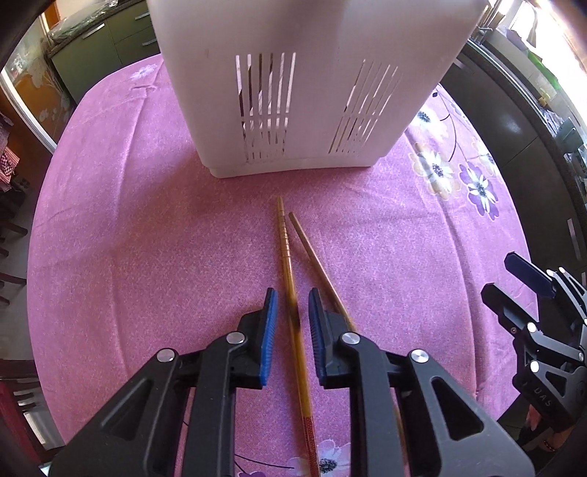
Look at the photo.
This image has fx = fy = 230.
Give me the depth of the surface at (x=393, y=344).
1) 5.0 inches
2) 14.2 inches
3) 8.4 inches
1

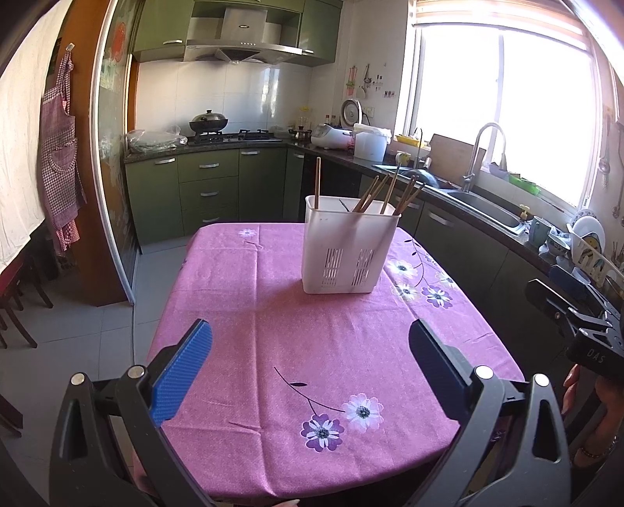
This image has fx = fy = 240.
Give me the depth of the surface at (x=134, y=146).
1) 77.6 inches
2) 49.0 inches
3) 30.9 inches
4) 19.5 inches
2

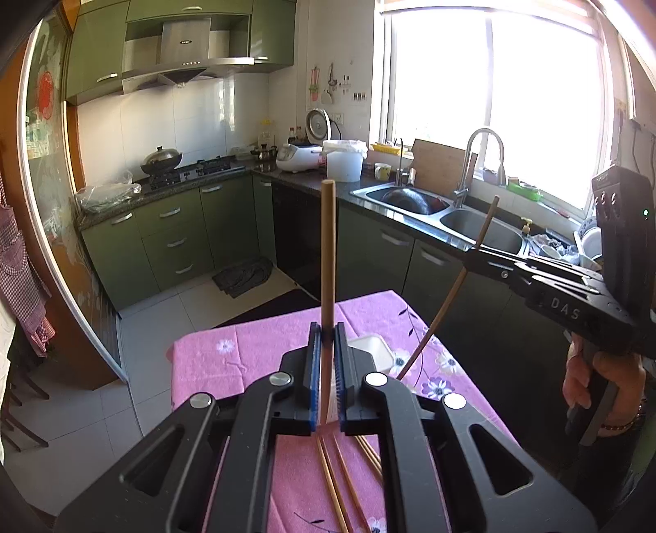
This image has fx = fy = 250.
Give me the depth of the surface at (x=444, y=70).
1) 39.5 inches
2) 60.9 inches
1

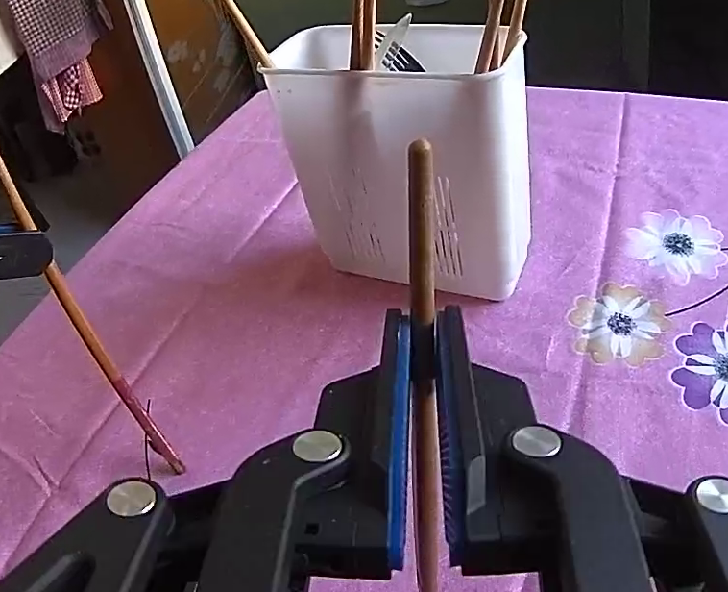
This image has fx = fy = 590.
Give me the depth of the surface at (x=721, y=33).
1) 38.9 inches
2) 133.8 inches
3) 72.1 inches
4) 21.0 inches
1

